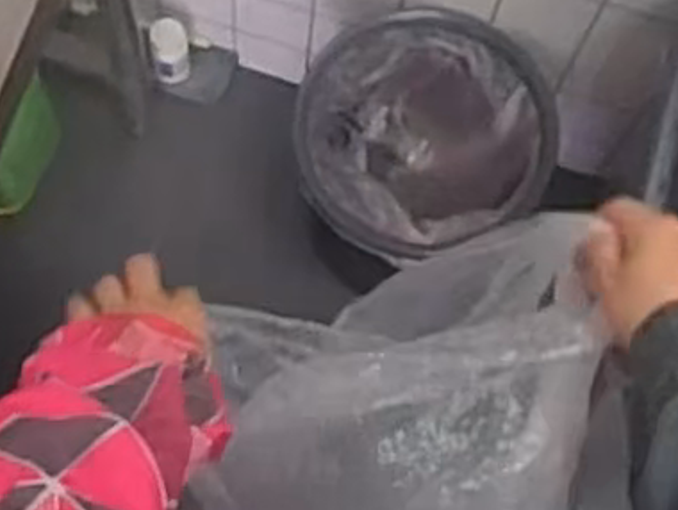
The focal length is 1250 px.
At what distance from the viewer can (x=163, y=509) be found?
567 millimetres

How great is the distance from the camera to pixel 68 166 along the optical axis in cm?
167.7

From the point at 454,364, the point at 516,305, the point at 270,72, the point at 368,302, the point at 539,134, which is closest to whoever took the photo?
the point at 454,364

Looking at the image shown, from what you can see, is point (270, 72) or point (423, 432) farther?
point (270, 72)

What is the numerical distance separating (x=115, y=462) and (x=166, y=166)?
3.851ft

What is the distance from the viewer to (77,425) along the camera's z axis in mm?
540

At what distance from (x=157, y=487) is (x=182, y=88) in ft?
3.967

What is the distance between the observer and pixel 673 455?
570 mm

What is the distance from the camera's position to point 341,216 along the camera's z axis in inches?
54.89

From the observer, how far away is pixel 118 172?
1695 millimetres

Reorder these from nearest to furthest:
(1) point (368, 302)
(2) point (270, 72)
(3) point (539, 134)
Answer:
(1) point (368, 302) → (3) point (539, 134) → (2) point (270, 72)

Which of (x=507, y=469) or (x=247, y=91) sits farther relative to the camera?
(x=247, y=91)

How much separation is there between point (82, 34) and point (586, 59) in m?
0.646

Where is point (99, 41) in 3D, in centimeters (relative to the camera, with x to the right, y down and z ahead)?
(-31.7, -28.2, 165.0)

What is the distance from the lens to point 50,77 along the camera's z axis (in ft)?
5.370

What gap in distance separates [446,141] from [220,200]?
13.36 inches

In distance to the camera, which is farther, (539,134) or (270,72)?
(270,72)

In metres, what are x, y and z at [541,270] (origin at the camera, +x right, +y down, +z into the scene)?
(0.115, 0.009, 0.717)

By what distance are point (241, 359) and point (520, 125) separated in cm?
73.3

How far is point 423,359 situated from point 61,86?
111.0 cm

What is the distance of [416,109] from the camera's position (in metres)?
1.539

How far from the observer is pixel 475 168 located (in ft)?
5.030

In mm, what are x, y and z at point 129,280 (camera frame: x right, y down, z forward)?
(-124, 15, 733)
